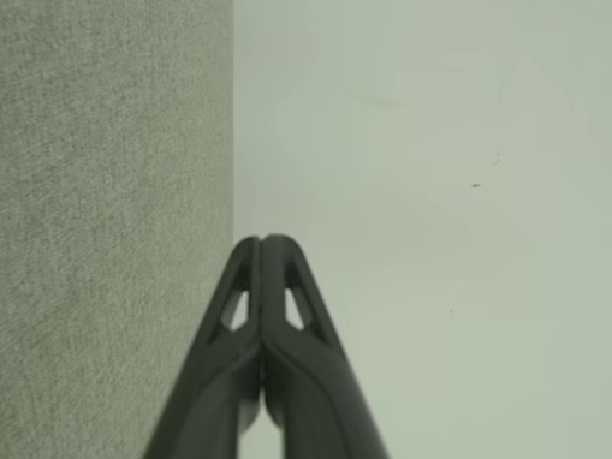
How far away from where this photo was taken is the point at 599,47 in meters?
0.470

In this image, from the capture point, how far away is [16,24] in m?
0.146

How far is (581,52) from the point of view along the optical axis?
47.1 cm

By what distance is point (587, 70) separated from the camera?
0.475 metres

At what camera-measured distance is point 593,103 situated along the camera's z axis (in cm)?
48.1
